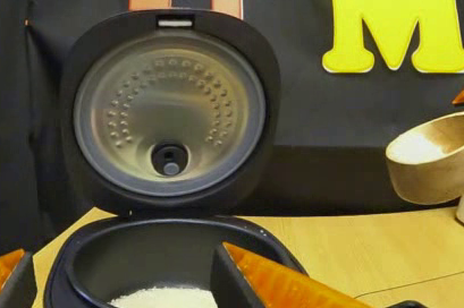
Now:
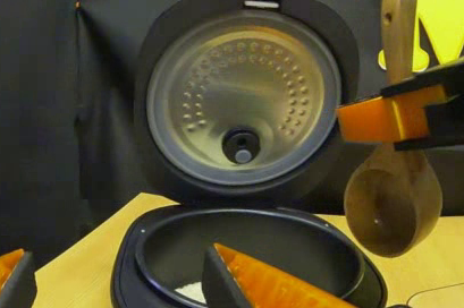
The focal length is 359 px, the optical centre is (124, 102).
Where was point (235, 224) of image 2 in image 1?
[169, 234]
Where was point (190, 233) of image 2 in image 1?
[124, 245]
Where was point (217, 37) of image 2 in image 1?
[136, 57]
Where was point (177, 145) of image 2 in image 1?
[107, 161]
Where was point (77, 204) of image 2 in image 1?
[38, 217]
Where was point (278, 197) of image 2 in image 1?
[211, 206]
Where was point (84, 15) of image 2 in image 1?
[33, 32]
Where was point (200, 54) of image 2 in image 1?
[121, 74]
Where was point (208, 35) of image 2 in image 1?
[127, 55]
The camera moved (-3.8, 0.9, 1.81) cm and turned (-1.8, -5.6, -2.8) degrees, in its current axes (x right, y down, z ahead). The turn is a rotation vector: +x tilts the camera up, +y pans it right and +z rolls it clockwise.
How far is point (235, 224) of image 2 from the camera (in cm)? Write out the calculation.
In image 1: (169, 234)
Lens distortion: too large to triangulate
Depth ~ 33.8 cm
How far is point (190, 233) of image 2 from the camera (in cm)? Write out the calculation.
In image 1: (124, 245)
Lens distortion: too large to triangulate
Depth ~ 32.8 cm
